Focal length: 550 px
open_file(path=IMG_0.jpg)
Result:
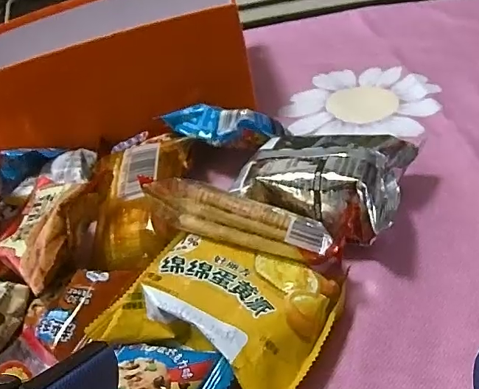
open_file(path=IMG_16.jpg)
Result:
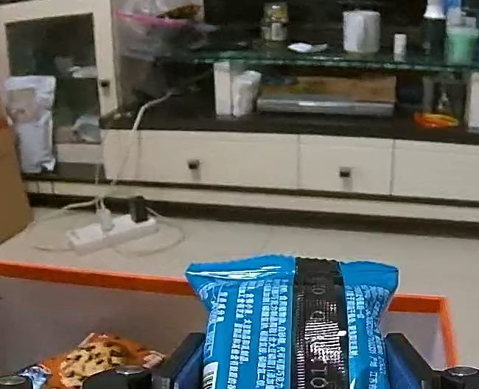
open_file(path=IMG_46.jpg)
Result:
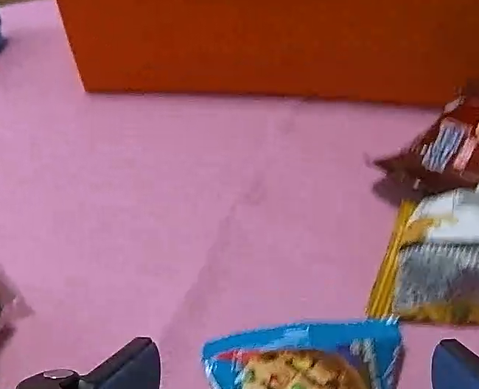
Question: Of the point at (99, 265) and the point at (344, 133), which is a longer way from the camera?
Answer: The point at (344, 133).

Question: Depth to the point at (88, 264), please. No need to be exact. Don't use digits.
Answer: Twenty-five centimetres.

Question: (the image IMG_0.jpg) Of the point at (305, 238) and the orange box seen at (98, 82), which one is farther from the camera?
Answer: The orange box seen at (98, 82).

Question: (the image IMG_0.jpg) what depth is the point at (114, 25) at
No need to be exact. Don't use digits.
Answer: Fifty-five centimetres.

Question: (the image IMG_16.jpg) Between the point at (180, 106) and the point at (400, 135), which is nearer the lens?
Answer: The point at (400, 135).

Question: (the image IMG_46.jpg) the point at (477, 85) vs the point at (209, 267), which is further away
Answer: The point at (477, 85).

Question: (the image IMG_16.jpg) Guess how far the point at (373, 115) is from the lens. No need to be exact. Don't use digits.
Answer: One hundred thirty-nine centimetres.

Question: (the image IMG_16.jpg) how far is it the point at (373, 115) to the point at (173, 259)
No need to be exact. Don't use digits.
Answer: Sixty-three centimetres.

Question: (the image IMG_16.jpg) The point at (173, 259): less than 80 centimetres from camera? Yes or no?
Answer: No.

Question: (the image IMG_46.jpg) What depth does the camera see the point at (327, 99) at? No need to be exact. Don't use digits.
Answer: Thirty-two centimetres.

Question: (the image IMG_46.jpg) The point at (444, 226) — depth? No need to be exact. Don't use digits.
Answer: Eighteen centimetres.

